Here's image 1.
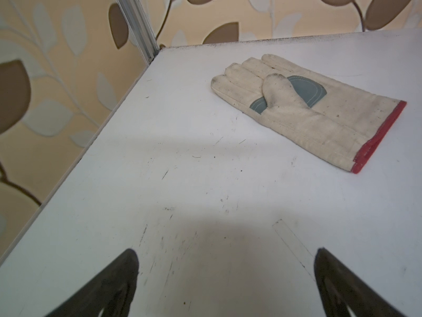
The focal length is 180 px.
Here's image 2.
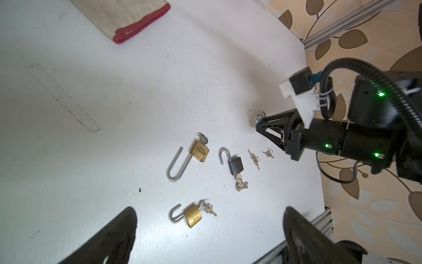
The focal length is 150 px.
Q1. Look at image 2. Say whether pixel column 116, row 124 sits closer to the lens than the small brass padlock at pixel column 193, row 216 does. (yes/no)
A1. yes

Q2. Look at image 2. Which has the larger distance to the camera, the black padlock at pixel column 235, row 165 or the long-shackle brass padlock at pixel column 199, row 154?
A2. the black padlock

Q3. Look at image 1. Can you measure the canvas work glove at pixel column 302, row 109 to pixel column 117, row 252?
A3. 26.1 centimetres

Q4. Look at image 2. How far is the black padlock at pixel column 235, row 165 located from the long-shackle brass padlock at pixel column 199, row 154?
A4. 9.5 centimetres

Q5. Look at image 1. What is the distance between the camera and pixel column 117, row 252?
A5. 18.8 centimetres

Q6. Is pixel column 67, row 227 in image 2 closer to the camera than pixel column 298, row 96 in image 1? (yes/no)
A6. yes

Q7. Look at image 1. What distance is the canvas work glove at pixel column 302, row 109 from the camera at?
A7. 21.9 centimetres

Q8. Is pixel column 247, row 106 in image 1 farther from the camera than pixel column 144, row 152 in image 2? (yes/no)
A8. yes

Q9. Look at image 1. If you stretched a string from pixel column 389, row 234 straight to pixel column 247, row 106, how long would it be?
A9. 20.3 centimetres

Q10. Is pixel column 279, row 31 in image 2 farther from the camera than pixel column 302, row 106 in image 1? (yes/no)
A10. yes

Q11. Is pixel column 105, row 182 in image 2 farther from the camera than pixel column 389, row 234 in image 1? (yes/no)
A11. yes

